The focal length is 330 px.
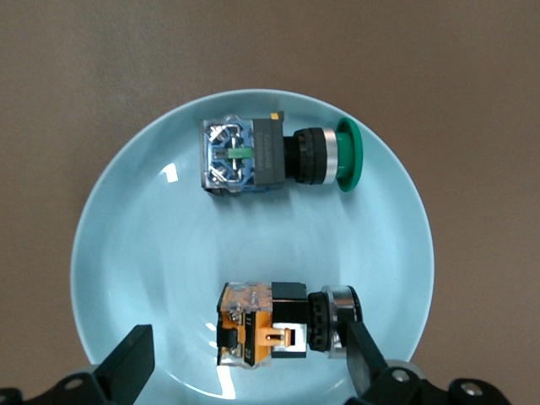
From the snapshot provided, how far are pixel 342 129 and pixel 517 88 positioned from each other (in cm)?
13.9

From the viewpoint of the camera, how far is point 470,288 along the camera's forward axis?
0.672 feet

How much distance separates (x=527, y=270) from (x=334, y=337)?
0.152 m

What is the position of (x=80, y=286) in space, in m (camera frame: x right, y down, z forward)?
(-0.091, 0.038, 0.154)

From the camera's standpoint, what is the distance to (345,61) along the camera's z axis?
7.78 inches

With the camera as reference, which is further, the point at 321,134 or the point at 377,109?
the point at 377,109

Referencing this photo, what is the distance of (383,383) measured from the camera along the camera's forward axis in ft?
0.332

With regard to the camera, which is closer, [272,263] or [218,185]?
[218,185]

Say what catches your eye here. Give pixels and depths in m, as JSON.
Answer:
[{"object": "pale blue plate", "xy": [126, 278], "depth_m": 0.170}, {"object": "orange switch", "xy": [270, 333], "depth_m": 0.147}, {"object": "blue switch", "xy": [261, 156], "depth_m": 0.155}]

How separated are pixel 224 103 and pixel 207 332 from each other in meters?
0.122

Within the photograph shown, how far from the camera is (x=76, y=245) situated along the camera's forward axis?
0.495 ft

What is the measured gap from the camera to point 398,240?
0.191 m

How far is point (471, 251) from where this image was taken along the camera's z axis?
206 millimetres

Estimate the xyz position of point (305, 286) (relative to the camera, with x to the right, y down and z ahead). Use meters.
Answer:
(0.018, 0.043, 0.173)

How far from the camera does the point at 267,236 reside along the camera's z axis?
0.184 meters

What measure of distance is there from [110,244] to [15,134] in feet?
0.246

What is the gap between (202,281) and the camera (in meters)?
0.178
